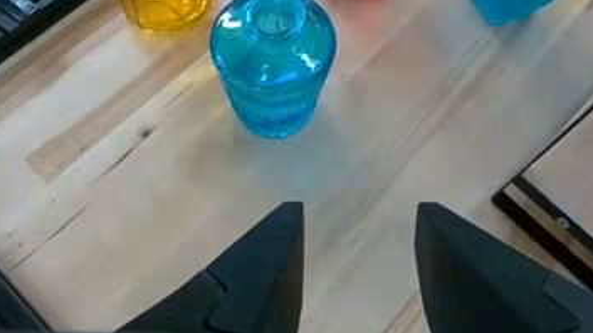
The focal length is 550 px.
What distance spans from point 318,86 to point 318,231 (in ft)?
0.30

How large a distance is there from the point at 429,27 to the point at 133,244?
10.03 inches

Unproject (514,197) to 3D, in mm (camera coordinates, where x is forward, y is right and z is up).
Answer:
(315, 128, -18)

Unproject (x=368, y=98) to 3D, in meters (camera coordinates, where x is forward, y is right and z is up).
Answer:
(0.374, 0.050, 0.047)

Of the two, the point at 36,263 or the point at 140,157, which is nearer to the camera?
the point at 36,263

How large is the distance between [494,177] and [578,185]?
0.195 feet

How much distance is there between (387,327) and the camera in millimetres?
320

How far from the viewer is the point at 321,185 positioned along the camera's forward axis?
1.150 feet

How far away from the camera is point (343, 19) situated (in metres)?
0.40

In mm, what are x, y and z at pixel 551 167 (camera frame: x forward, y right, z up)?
(307, 147, 0)

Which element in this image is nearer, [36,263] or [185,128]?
[36,263]

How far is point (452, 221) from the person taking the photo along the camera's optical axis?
95 mm

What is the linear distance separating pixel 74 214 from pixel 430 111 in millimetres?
240

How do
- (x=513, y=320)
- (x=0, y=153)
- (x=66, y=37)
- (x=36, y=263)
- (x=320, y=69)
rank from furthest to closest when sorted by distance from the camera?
(x=66, y=37) → (x=0, y=153) → (x=36, y=263) → (x=320, y=69) → (x=513, y=320)

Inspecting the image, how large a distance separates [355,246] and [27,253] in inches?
7.71

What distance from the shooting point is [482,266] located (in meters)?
0.08

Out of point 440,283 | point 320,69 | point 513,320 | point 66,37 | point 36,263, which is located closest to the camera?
point 513,320

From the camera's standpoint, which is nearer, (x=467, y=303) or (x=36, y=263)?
(x=467, y=303)

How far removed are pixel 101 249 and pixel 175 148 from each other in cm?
7.6

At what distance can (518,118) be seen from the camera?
37.0 centimetres

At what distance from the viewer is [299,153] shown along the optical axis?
35.8cm

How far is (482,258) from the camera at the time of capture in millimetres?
79

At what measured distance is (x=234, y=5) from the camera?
293 mm
